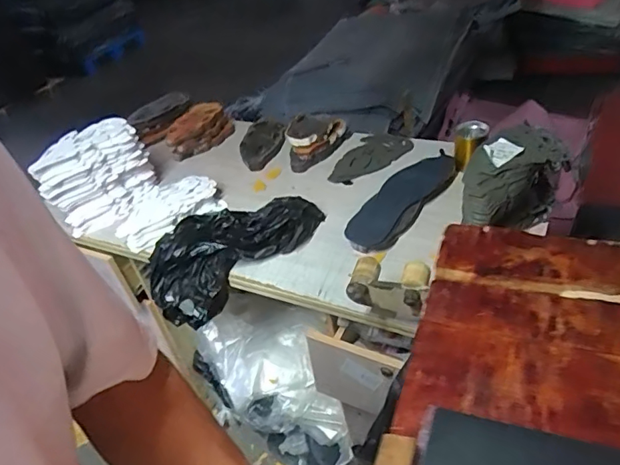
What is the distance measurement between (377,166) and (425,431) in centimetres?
77.2

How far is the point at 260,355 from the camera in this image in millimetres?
1292

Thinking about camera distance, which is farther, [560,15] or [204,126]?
[560,15]

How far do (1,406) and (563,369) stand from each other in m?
0.531

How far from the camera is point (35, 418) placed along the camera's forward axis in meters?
0.282

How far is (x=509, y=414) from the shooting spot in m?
0.524

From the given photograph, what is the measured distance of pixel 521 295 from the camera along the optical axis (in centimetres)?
64.1

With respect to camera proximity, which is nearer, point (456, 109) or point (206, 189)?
point (206, 189)

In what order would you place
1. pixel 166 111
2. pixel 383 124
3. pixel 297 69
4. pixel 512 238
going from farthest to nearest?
1. pixel 297 69
2. pixel 383 124
3. pixel 166 111
4. pixel 512 238

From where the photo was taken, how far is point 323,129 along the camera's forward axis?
1.266 meters

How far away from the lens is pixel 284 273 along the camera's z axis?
0.977 m

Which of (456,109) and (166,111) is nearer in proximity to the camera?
(166,111)

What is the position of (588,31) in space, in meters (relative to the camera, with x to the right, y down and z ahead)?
(1.245, -0.899, 2.250)

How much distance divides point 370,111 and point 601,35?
4.042 ft

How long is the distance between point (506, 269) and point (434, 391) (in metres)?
0.214

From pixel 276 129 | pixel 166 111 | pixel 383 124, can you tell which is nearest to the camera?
pixel 276 129

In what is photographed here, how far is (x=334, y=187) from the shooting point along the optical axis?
1170mm

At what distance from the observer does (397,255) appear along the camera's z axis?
965 mm

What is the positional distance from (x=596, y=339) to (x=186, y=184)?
922 millimetres

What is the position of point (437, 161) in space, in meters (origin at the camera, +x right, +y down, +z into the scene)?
(0.285, -0.159, 1.129)

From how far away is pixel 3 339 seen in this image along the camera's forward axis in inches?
10.34

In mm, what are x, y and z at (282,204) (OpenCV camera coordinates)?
(-55, -55, 1001)

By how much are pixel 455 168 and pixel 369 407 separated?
0.543m
